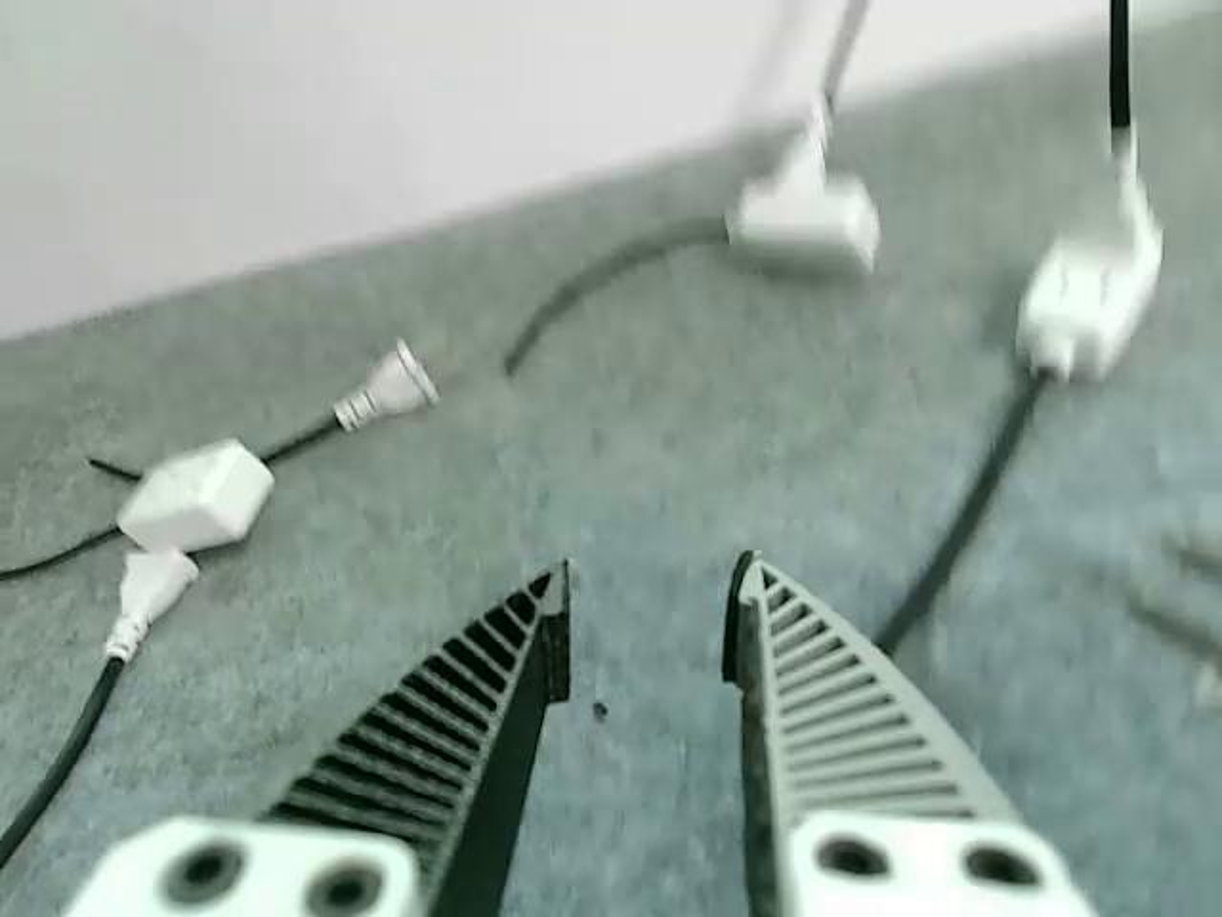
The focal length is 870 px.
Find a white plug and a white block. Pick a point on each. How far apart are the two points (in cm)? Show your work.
White plug: at (396, 386), depth ≈ 34.0 cm
White block: at (201, 497), depth ≈ 28.9 cm
Difference in the image plane ≈ 6.6 cm
Depth difference = 34.0 - 28.9 = 5.1 cm
Total distance = sqrt(difference in the image plane^2 + depth difference^2) = sqrt(6.6^2 + 5.1^2) = 8.3 cm
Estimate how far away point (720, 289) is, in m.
0.36
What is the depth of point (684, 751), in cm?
22.2
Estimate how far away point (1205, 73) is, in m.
0.39
